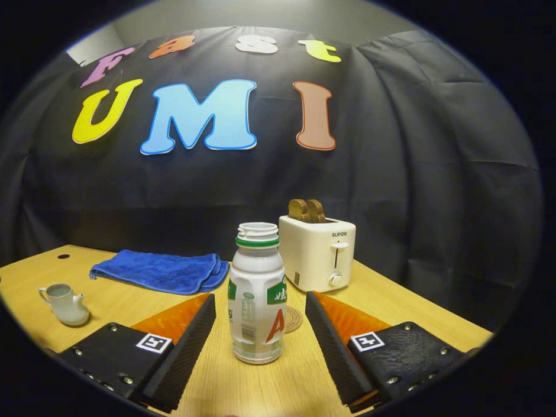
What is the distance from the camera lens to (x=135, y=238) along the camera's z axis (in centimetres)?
45.7

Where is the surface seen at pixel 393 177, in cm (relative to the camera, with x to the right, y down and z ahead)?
(41.9, -12.9, 57.7)

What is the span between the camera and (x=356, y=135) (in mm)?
622

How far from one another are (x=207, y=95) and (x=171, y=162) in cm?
27.0

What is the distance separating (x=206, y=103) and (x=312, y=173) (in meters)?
0.417

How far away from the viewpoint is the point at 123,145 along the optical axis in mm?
401

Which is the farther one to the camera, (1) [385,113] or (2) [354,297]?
(1) [385,113]

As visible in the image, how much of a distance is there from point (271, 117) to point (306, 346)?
0.628 metres

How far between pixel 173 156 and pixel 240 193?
23.1cm

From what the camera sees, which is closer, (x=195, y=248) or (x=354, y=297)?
(x=354, y=297)

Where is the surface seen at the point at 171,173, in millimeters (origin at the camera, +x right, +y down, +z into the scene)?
(-292, -115, 455)

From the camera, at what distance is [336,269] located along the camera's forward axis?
349 mm

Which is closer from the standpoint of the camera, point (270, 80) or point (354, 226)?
point (354, 226)

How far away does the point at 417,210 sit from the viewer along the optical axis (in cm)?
52.2

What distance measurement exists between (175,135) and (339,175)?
538mm

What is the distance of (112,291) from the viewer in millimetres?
239

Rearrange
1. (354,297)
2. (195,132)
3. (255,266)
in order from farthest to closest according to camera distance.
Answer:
(195,132)
(354,297)
(255,266)

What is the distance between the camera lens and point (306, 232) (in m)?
0.350

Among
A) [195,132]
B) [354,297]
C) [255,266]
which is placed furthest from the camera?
[195,132]

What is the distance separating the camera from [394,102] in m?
0.543

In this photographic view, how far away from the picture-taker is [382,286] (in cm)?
36.9

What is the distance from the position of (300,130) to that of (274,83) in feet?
0.741

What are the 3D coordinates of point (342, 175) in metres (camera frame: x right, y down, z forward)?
(0.223, -0.127, 0.615)
